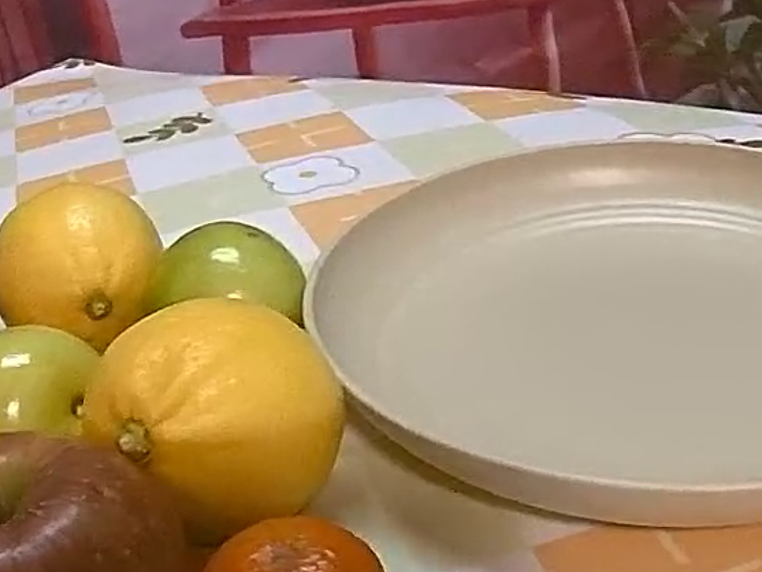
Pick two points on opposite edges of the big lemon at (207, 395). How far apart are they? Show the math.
Actual size ≈ 5.3 cm
Edges: (133, 325), (314, 497)
Size in pixels = √((314 - 133)² + (497 - 325)²) = 250 px
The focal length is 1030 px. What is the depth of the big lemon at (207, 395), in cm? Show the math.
Distance from the camera = focal length × actual size / size in pixels = 1030 × 5.3 / 250 = 21.8 cm
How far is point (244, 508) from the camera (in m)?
0.209
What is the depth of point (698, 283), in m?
0.292
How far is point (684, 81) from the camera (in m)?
0.990
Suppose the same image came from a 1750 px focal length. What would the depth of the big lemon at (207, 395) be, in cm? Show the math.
Distance from the camera = focal length × actual size / size in pixels = 1750 × 5.3 / 250 = 37.1 cm
